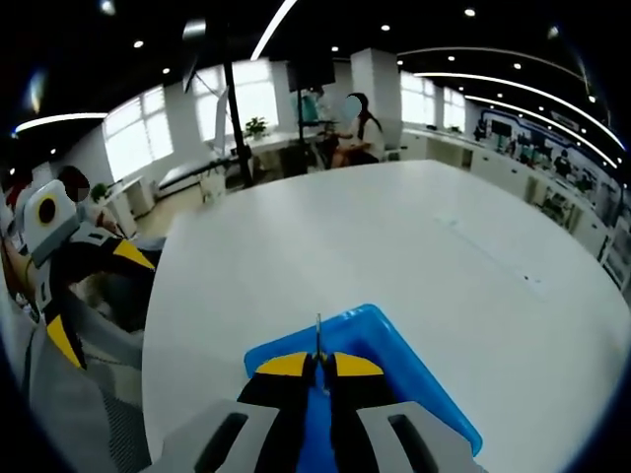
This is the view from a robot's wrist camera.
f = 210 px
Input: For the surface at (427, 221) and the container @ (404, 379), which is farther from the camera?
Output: the surface at (427, 221)
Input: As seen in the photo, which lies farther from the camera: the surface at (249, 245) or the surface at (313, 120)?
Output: the surface at (313, 120)
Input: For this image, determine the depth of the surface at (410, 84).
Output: 339.0 centimetres
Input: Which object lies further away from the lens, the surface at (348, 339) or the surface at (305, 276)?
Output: the surface at (305, 276)
